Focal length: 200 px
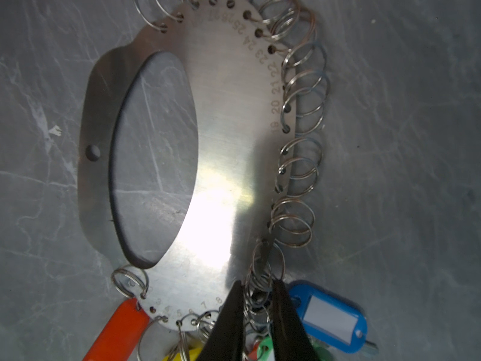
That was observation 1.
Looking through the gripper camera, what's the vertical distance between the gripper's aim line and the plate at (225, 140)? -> Shift 53 millimetres up to line up.
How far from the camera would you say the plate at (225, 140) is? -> About 111 millimetres.
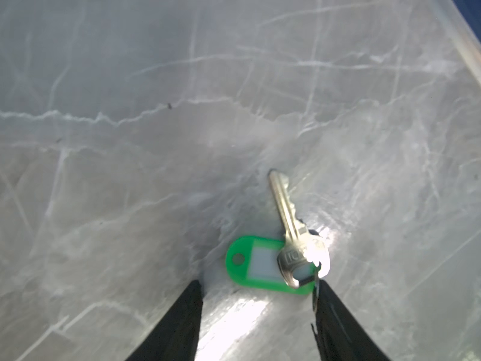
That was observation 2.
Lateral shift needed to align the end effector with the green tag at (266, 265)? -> Roughly 5 millimetres to the right.
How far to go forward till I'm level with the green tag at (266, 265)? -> About 7 millimetres, forward only.
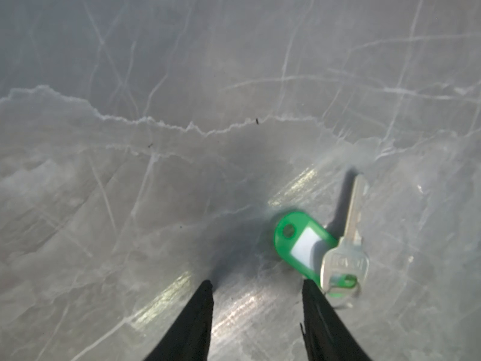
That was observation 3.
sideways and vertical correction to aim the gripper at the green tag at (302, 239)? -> 23 millimetres to the right and 18 millimetres up, then it's aligned.
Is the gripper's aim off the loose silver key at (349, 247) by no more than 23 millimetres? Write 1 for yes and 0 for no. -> 0
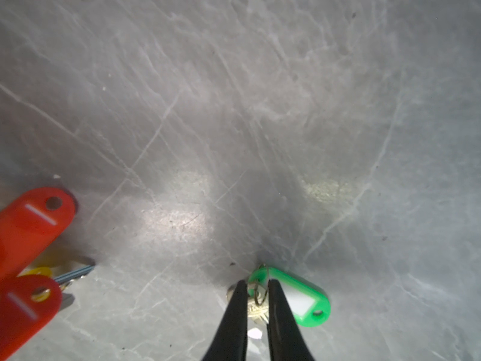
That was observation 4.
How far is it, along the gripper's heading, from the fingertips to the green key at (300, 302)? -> About 6 millimetres.
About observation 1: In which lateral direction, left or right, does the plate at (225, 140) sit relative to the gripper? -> Left.
